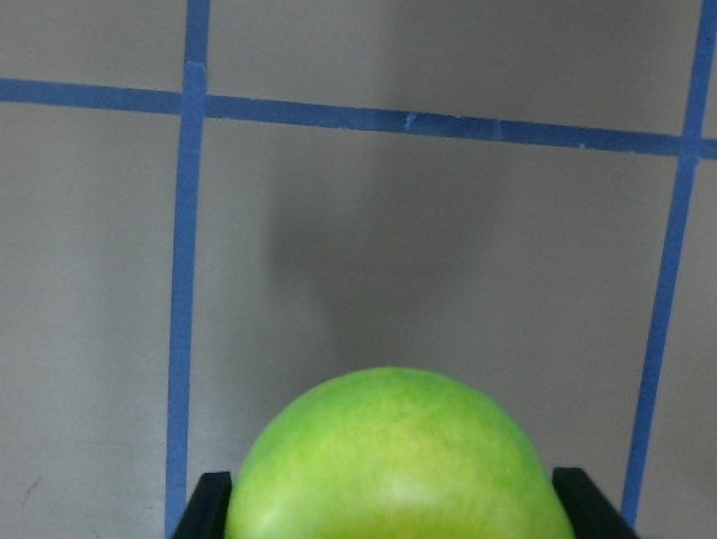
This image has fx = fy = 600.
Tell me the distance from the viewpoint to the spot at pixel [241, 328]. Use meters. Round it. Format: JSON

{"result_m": 0.29}

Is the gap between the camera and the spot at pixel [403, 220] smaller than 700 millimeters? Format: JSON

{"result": true}

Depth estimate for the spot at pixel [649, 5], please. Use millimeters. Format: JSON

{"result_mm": 287}

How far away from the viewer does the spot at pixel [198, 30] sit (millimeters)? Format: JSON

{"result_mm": 267}

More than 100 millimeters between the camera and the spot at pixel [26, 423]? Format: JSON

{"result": true}

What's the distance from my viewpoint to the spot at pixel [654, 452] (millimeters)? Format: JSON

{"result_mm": 324}

